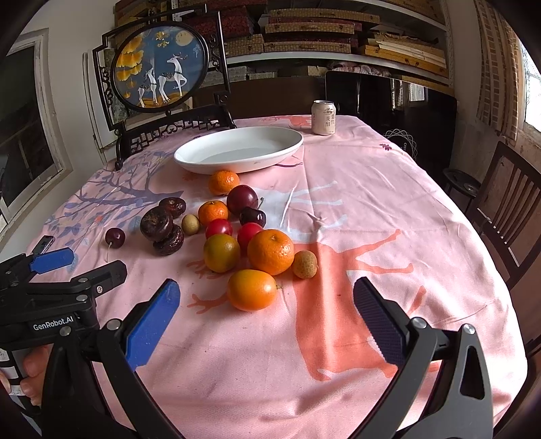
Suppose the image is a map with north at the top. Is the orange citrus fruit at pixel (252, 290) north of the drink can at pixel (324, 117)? no
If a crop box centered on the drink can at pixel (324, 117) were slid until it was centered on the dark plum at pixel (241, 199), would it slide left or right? left
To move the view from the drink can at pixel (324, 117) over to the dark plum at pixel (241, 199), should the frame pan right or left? left
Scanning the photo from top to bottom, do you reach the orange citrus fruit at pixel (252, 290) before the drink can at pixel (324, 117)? no
